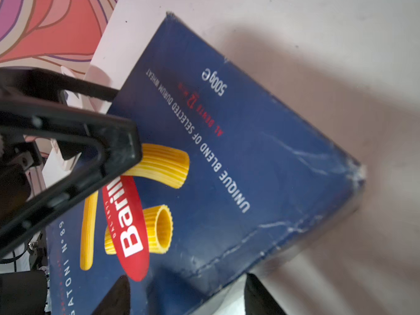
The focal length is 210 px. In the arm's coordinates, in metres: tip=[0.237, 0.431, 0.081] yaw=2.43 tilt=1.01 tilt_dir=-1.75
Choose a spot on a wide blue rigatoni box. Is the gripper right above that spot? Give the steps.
Wide blue rigatoni box: pixel (219, 175)
Going straight down, the gripper lands at: (180, 285)
Gap right in the picture: about 0.027 m
Gap up in the picture: about 0.042 m
Picture right, in the arm's axes = (cos(yaw), sin(yaw)) = (cos(2.43), sin(2.43)) = (-0.757, 0.653)
Picture up, in the arm's axes = (-sin(yaw), cos(yaw)) = (-0.653, -0.757)
Move = gap right * picture right + gap up * picture up = 0.027 * (-0.757, 0.653) + 0.042 * (-0.653, -0.757) = (-0.048, -0.014) m
Target = tip + move = (0.237, 0.431) + (-0.048, -0.014) = (0.189, 0.417) m
Length of the move = sqrt((-0.048)^2 + (-0.014)^2) = 0.050 m
Lined up (within 0.02 m)? 0.050 >= 0.02, so no
